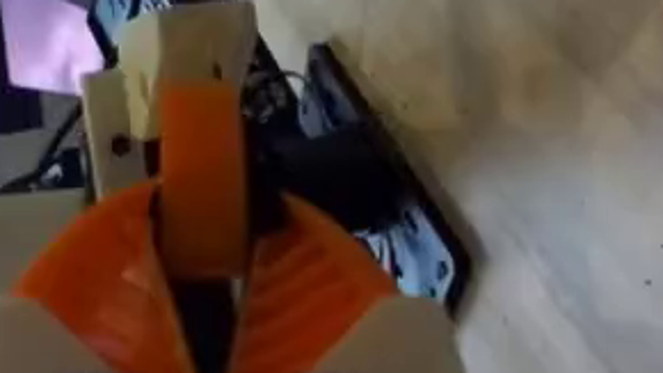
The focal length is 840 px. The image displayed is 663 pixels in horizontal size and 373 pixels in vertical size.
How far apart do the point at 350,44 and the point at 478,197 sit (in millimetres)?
157

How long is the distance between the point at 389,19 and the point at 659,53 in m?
0.197

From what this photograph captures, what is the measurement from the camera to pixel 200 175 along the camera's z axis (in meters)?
0.169

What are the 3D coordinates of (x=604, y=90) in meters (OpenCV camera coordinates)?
(0.106, -0.038, 0.353)

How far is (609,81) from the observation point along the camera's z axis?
350 mm

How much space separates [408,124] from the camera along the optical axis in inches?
19.61

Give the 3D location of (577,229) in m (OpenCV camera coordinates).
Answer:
(0.103, 0.019, 0.379)

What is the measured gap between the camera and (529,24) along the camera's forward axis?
0.387 m

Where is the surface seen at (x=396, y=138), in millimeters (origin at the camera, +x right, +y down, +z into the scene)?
(37, -29, 513)

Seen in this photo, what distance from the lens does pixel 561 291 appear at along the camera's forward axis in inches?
15.57

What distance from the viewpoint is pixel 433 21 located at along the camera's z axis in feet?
1.501

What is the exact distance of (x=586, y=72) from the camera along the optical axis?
0.361m

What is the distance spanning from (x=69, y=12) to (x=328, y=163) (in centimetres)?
152.9

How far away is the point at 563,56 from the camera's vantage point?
0.370 meters

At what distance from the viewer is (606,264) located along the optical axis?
14.44 inches

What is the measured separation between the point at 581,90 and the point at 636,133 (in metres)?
0.033
